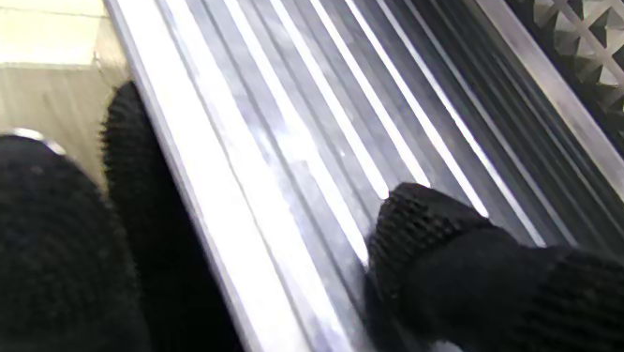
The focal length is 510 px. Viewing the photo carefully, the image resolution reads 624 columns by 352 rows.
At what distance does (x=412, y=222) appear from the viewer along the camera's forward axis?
9.5 centimetres

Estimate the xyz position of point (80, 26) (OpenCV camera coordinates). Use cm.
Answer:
(-8.9, -5.8, 22.7)

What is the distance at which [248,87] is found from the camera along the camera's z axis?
12.5 cm

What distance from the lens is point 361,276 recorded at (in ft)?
0.342

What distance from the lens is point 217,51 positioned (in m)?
0.128

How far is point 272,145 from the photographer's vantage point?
11.7cm

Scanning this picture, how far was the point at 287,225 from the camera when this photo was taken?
0.346 ft

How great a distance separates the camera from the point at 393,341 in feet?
0.324

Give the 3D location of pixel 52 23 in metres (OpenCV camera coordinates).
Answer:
(-0.097, -0.058, 0.222)

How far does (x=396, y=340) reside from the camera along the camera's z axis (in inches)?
3.89

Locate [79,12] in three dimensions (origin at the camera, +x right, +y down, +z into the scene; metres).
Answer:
(-0.091, -0.065, 0.232)

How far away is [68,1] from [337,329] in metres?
0.197

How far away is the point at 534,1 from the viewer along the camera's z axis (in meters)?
0.292
